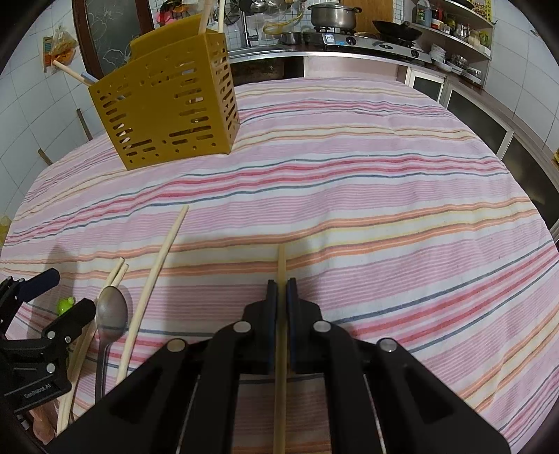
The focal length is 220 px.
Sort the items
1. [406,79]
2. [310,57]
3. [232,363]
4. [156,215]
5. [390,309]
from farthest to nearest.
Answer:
1. [406,79]
2. [310,57]
3. [156,215]
4. [390,309]
5. [232,363]

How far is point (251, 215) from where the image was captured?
156mm

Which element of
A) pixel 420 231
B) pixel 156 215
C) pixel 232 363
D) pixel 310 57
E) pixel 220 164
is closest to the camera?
pixel 232 363

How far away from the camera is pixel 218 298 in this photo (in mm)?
122

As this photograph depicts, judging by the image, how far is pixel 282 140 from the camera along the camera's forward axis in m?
0.210

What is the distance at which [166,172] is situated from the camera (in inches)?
7.87

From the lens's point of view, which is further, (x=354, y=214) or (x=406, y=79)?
(x=406, y=79)

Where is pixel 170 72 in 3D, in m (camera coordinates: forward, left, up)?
(0.138, 0.100, 0.142)

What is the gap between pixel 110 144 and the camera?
0.928 feet

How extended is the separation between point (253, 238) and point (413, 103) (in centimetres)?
36.0

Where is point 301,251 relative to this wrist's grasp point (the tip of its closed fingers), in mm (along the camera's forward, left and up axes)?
(7, -12, 22)

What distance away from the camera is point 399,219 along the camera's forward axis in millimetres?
141

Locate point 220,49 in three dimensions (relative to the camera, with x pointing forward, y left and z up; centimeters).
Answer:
(15.4, 6.1, 18.1)

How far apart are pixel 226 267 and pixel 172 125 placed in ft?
0.527

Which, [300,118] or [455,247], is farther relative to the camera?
[300,118]

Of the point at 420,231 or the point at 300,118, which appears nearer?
the point at 420,231

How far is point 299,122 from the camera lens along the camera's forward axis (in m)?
0.233

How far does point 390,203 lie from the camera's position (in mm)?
151

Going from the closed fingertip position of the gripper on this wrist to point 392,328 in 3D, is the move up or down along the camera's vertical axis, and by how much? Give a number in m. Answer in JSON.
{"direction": "down", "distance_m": 0.020}

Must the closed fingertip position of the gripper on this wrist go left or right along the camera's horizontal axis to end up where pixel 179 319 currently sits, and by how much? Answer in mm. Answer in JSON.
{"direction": "left", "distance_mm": 64}

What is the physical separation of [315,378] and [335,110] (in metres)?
0.290

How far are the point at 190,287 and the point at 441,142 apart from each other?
30.8 centimetres

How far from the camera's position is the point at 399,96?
0.950 ft

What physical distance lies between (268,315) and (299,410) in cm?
5.9

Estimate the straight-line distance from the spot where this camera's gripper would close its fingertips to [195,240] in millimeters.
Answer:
72

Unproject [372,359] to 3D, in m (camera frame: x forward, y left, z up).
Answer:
(0.062, -0.034, -0.047)

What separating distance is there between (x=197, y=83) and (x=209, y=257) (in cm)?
15.4
